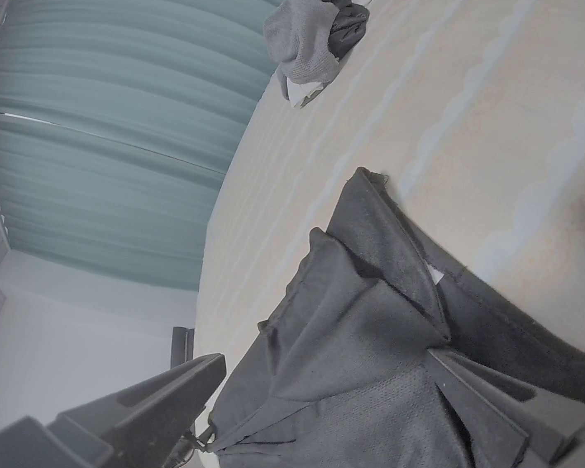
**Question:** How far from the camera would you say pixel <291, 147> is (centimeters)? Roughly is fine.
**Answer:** 34 centimeters.

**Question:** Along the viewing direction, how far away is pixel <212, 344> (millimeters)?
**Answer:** 540 millimeters.

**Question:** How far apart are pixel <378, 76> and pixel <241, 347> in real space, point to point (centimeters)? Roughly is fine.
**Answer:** 42 centimeters.

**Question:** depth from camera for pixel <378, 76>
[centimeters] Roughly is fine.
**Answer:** 18 centimeters.

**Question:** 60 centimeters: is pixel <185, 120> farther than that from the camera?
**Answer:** Yes.

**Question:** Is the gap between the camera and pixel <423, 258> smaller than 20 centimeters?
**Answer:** Yes.

